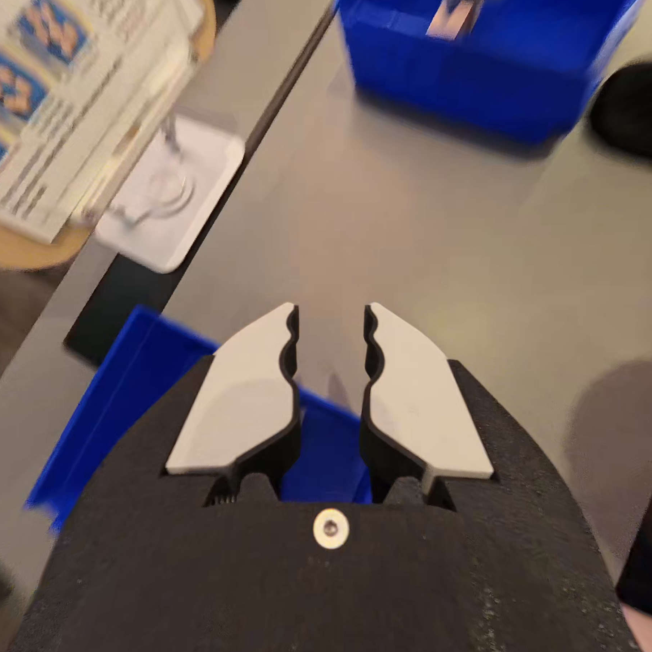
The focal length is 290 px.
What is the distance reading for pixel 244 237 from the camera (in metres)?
0.405

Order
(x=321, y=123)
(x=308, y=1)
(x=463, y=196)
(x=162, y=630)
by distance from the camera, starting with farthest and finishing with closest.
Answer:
(x=308, y=1) → (x=321, y=123) → (x=463, y=196) → (x=162, y=630)

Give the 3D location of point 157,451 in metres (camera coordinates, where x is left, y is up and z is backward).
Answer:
(0.037, -0.028, -0.066)

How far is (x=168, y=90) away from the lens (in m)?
0.287

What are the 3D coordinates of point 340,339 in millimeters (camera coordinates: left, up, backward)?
(-19, -16, -354)

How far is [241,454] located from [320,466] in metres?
0.296

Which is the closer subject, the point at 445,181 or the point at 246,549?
the point at 246,549

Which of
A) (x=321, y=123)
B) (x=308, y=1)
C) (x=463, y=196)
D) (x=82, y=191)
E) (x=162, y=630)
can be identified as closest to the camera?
(x=162, y=630)

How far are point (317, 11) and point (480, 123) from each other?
0.334 metres

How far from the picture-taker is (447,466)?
6.3 centimetres

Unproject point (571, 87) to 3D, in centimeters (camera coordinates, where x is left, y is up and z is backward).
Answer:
(-23.9, 23.2, -27.3)

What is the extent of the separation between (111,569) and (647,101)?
56.4 cm

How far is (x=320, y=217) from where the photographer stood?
0.389 metres

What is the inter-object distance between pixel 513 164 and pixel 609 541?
41.4 centimetres

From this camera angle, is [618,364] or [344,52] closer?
[618,364]

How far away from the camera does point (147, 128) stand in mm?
287

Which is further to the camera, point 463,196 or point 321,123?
point 321,123

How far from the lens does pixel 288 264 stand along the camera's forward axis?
38.5 cm

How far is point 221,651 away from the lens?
0.125 feet

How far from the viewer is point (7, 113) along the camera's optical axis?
0.232m

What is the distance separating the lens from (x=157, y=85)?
290 millimetres

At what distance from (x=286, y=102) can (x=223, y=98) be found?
107mm

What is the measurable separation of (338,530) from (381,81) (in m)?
0.498
